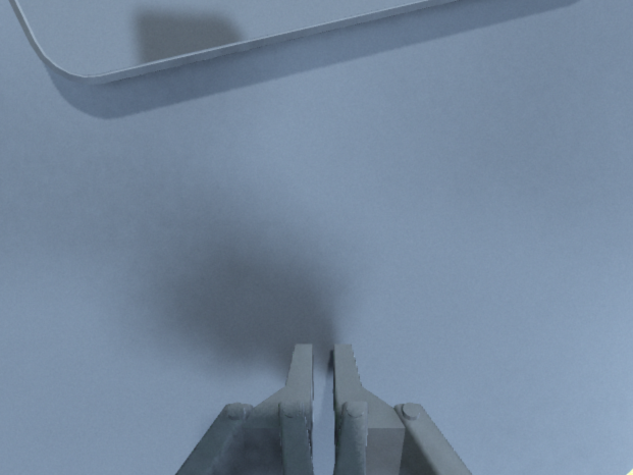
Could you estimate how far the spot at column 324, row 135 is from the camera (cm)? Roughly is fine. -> 11 cm
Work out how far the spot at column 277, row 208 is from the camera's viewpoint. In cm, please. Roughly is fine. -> 11 cm
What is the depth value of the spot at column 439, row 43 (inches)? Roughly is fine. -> 4 in
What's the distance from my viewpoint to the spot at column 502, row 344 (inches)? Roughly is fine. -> 6 in
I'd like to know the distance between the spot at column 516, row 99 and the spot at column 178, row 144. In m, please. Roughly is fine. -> 0.10 m
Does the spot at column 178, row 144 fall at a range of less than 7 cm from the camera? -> Nope
